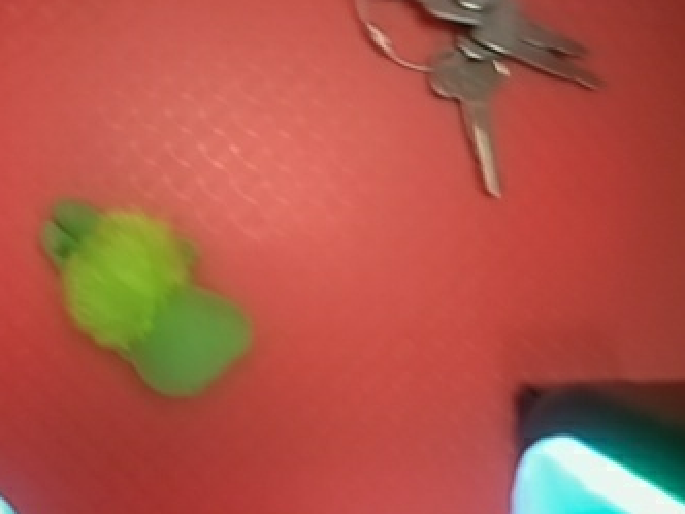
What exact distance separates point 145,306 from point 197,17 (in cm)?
10.2

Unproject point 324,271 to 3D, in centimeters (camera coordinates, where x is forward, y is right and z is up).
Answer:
(23.9, -0.6, -0.5)

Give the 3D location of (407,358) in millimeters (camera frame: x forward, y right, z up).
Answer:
(246, 23, -36)

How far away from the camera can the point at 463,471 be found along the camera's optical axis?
0.823ft

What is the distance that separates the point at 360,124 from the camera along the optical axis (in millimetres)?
241

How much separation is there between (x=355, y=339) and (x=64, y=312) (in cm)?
10.0

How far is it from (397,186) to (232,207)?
0.193 feet

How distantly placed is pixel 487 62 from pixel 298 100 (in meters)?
0.070

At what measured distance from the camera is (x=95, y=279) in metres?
0.194

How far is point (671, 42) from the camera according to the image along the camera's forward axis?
0.878ft

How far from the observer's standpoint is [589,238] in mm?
260

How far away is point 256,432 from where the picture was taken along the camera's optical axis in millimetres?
235

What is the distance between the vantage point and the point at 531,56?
0.826 feet

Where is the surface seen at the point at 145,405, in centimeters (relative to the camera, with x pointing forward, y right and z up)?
(22.6, -6.6, -5.1)

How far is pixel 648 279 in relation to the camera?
26.6cm

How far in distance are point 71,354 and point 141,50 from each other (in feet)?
0.346

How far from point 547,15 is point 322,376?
15.6 cm

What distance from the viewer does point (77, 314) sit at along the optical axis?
0.196 metres
